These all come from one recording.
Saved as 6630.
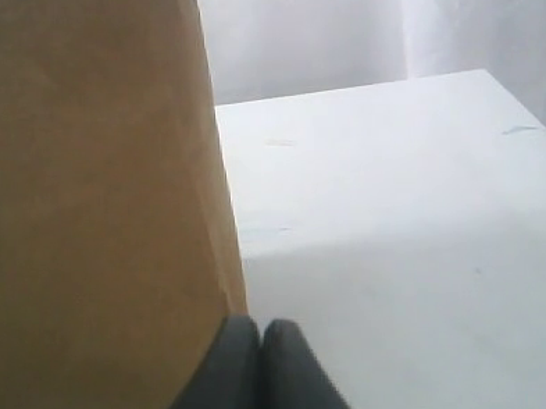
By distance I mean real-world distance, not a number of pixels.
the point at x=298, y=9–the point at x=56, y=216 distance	55.7 cm
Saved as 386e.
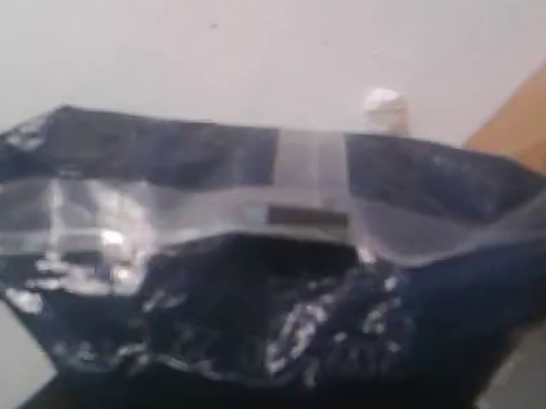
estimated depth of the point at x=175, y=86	29.6 cm
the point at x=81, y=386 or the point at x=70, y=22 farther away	the point at x=70, y=22
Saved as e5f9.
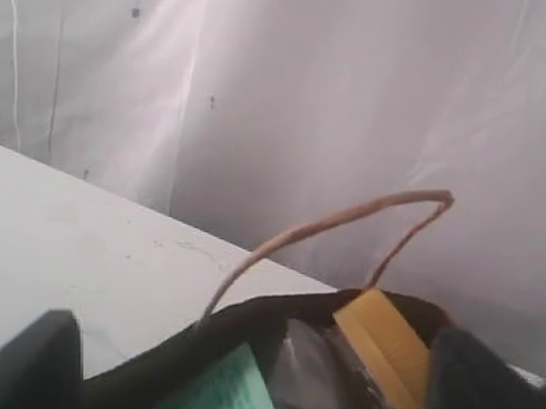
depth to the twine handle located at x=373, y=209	74.1 cm
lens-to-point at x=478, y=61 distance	64.7 cm
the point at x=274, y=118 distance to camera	75.0 cm
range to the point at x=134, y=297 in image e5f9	61.2 cm
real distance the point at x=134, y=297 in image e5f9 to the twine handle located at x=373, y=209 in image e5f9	27.2 cm
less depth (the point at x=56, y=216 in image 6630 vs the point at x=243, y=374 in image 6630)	the point at x=243, y=374 in image 6630
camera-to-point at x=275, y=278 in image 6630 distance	46.4 cm
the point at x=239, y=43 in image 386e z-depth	30.3 cm
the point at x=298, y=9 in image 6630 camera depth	76.5 cm
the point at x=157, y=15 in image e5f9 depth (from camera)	75.8 cm
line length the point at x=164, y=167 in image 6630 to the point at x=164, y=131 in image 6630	1.6 cm
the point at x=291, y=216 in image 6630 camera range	53.2 cm
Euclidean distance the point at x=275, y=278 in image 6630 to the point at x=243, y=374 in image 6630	37.1 cm
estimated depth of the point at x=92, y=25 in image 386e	29.6 cm
